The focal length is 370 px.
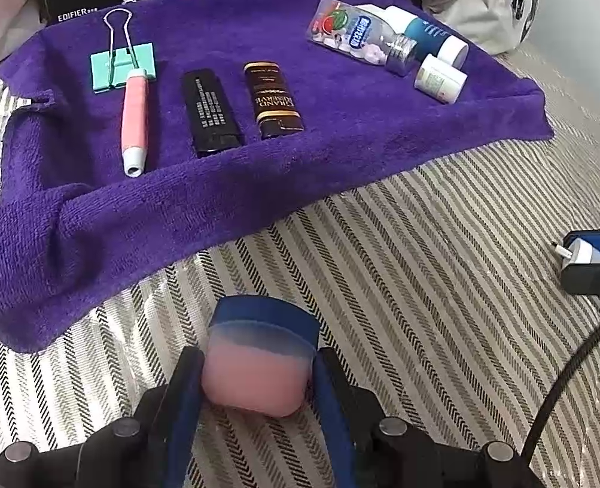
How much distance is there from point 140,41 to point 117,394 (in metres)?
0.247

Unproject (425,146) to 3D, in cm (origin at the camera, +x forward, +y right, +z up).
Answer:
(18.6, 6.9, 5.3)

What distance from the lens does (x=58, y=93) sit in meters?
0.152

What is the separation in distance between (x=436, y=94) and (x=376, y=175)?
10.7cm

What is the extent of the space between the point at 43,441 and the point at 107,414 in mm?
29

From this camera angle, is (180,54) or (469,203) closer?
(469,203)

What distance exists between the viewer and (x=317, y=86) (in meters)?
0.225

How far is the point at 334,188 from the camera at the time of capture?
168 mm

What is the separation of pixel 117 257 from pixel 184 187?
37 millimetres

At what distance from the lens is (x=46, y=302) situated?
0.105m

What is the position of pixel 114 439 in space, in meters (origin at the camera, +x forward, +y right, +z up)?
(0.065, -0.040, -0.043)

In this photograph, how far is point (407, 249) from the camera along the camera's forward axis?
16.5cm

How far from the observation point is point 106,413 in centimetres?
10.4

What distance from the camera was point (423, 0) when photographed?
0.334 meters

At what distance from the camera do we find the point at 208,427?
109mm

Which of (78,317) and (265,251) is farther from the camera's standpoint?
(265,251)

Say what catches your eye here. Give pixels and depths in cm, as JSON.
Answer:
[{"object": "pink-and-blue case", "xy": [258, 363], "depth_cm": 10.6}]

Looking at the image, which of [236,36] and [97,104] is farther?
[236,36]
